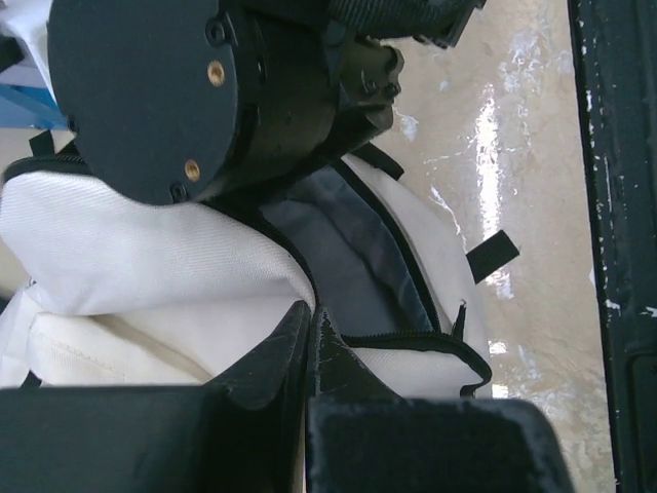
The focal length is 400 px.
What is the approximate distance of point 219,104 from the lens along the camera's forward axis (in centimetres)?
8.4

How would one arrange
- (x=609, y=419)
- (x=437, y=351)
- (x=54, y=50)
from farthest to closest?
(x=609, y=419) > (x=437, y=351) > (x=54, y=50)

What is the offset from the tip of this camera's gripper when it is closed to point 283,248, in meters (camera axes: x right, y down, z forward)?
(-0.011, -0.025, -0.002)

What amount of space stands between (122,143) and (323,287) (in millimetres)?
244

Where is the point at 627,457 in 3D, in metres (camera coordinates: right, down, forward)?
(0.221, 0.157, 0.300)

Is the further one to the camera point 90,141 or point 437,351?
point 437,351

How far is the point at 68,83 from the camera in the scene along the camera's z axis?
94 millimetres

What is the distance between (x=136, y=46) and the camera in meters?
0.08

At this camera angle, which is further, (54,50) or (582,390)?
(582,390)

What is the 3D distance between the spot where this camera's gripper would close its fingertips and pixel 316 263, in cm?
18.5

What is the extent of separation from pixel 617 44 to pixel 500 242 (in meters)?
0.19

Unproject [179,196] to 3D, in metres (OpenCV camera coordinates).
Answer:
(-0.039, -0.013, 0.099)

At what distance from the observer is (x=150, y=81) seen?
8.6 centimetres

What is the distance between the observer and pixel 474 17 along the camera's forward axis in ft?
1.16

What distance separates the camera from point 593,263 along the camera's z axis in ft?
1.05

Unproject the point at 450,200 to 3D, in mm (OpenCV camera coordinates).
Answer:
(98, -42, 341)

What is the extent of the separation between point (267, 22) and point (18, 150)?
17.77 inches

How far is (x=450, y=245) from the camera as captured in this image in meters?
0.33

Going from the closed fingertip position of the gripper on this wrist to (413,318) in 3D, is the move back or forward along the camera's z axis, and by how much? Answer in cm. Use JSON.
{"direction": "forward", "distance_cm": 16.3}

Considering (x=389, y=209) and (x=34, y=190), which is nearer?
(x=34, y=190)

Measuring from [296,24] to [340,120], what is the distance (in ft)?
0.15

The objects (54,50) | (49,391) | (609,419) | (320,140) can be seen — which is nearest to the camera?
(49,391)

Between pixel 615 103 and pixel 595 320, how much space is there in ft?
0.58

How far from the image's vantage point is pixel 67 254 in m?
0.16

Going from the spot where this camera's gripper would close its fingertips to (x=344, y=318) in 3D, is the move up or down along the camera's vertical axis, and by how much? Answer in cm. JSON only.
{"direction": "down", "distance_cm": 3.1}

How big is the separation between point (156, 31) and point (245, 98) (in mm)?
22

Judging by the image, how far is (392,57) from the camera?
6.56 inches
